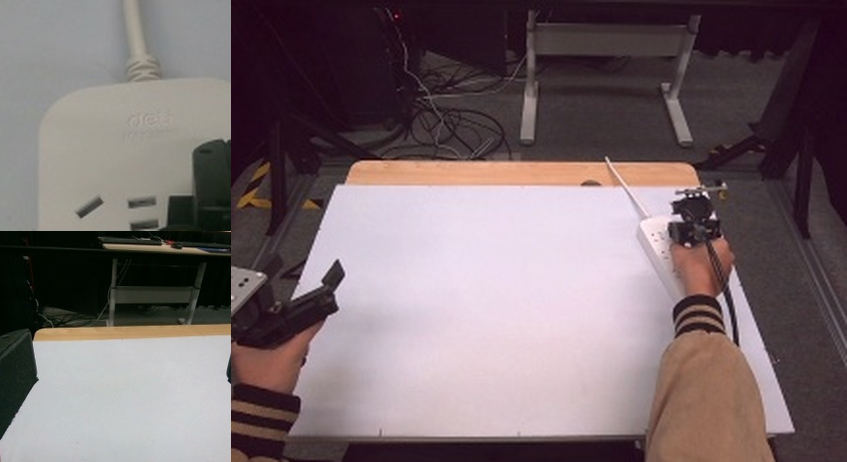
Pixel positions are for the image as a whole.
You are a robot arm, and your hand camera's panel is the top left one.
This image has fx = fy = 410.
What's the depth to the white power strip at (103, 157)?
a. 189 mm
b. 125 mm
b.
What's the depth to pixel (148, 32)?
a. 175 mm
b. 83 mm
a.
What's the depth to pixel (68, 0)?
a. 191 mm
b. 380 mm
a.
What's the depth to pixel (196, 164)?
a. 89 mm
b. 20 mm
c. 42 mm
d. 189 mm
a.
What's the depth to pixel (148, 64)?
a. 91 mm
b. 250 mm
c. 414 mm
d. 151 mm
d.
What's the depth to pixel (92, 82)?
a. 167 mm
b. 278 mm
a.
